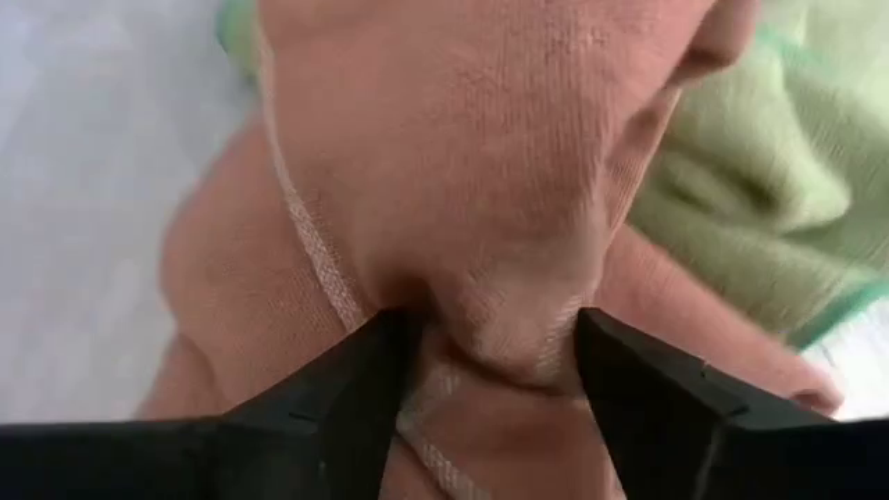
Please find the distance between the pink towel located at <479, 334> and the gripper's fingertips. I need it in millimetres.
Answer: 12 millimetres.
